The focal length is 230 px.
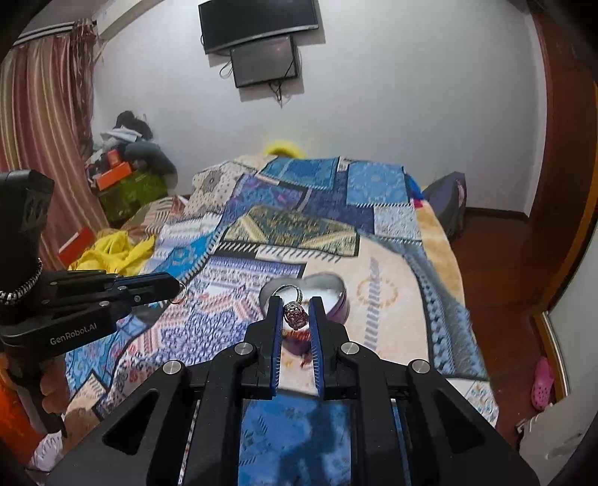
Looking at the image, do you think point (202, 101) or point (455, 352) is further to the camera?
point (202, 101)

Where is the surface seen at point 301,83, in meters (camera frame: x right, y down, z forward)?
(0.062, -0.981, 1.128)

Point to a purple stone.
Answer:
(295, 317)

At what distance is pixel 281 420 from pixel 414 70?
1589mm

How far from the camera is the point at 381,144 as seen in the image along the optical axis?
1.266 metres

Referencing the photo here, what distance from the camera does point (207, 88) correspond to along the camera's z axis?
1.212 meters

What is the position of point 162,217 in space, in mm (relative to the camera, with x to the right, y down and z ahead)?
(-645, -150, 1022)

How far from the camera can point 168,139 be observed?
148.0 centimetres

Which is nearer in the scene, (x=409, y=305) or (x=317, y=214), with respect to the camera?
(x=409, y=305)

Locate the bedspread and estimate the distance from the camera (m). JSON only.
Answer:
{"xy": [392, 299], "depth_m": 0.255}

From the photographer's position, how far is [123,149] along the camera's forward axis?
1.233 meters

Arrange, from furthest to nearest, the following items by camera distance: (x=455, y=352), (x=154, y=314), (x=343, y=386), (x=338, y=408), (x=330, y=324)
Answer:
(x=154, y=314) → (x=455, y=352) → (x=338, y=408) → (x=330, y=324) → (x=343, y=386)

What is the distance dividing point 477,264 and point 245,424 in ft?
4.664

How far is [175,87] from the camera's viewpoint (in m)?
1.215

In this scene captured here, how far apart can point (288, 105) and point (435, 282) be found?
1336 mm

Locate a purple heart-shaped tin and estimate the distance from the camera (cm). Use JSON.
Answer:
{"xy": [342, 308], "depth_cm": 23.5}

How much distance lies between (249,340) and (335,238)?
315 mm

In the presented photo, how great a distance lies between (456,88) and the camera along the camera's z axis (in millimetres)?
884

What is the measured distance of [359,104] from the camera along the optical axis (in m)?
1.144

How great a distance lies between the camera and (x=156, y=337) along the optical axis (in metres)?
0.245
